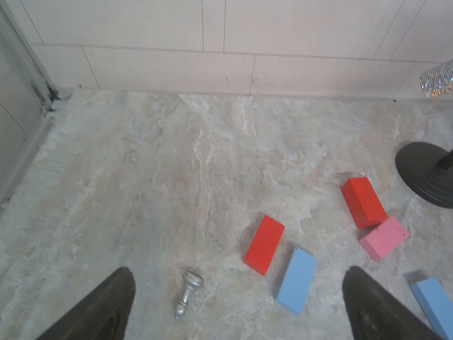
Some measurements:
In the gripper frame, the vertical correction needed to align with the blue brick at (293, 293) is 0.159 m down.
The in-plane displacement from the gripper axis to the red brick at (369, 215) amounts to 0.165 m to the right and 0.123 m down.
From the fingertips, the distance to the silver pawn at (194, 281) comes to 0.174 m.
